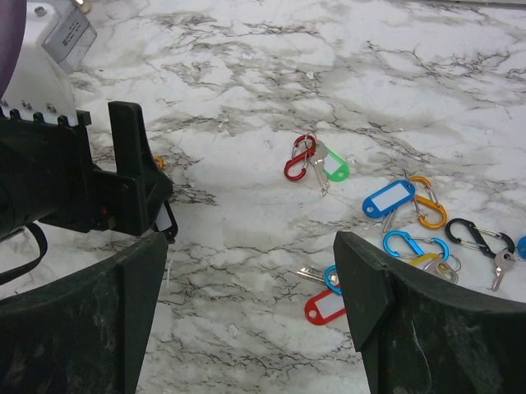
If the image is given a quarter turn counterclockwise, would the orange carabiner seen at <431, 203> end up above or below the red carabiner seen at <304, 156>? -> above
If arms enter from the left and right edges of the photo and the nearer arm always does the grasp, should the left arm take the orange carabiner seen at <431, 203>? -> no
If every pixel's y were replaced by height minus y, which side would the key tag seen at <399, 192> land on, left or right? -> right
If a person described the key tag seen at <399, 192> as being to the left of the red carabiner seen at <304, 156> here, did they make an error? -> yes
